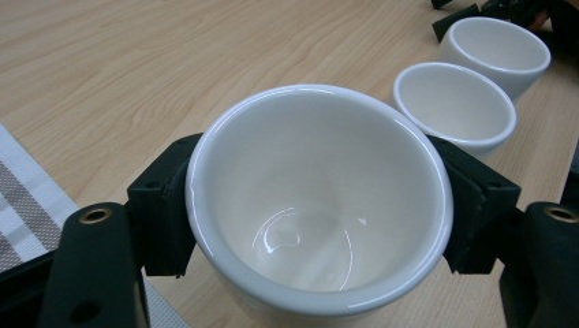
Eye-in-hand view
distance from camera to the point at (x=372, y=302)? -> 2.5 inches
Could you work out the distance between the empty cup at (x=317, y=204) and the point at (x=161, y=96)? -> 7.3 inches
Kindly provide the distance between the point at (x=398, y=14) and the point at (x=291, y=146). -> 12.5 inches
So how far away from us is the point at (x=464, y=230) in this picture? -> 3.1 inches
